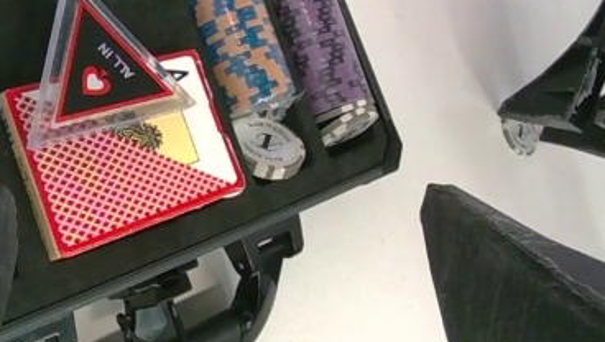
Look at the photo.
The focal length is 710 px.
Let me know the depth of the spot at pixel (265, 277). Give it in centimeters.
33.5

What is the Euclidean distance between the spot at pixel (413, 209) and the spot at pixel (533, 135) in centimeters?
15.9

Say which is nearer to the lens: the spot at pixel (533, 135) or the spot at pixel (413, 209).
spot at pixel (413, 209)

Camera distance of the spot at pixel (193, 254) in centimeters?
29.1

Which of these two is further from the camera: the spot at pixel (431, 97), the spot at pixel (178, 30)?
spot at pixel (431, 97)

